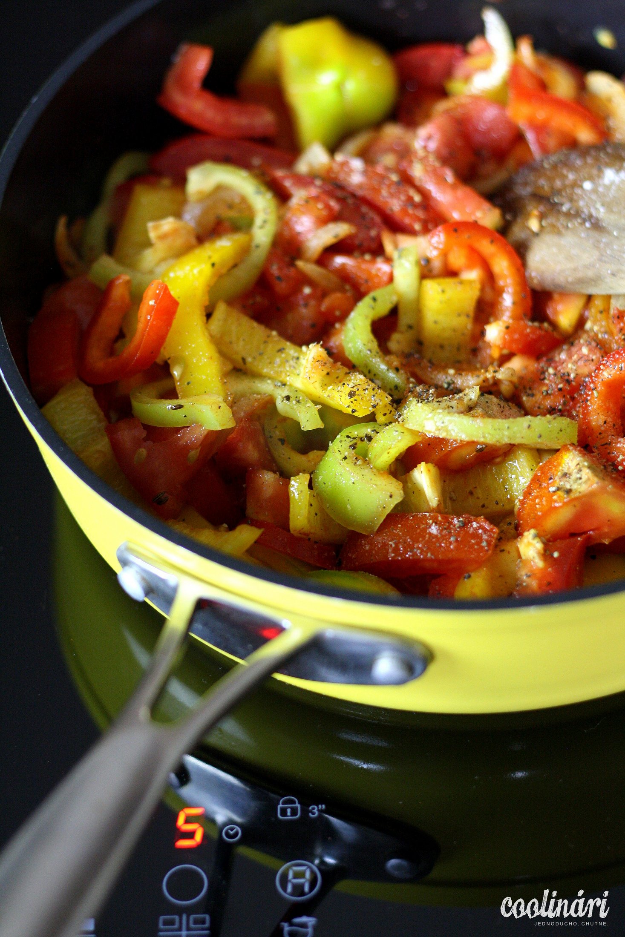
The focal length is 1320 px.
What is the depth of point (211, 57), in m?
0.608
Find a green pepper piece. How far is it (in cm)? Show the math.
Position in the image: (334, 80)
Endpoints: (295, 25), (365, 127)
Size in the image = √((365 − 295)² + (127 − 25)²) = 124 px
Actual size ≈ 5.7 cm
Depth = focal length × actual size / size in the image = 1320 × 5.7 / 124 = 60.7 cm
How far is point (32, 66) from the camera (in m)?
0.651
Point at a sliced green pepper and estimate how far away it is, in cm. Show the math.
Position in the image: (260, 224)
Endpoints: (226, 164), (250, 286)
Size in the image = √((250 − 226)² + (286 − 164)²) = 124 px
Actual size ≈ 5.1 cm
Depth = focal length × actual size / size in the image = 1320 × 5.1 / 124 = 54.3 cm
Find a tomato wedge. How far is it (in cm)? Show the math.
Position in the image: (421, 544)
Endpoints: (342, 554), (497, 535)
Size in the image = √((497 − 342)² + (554 − 535)²) = 156 px
Actual size ≈ 5.4 cm
Depth = focal length × actual size / size in the image = 1320 × 5.4 / 156 = 45.7 cm
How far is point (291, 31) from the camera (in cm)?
60.5
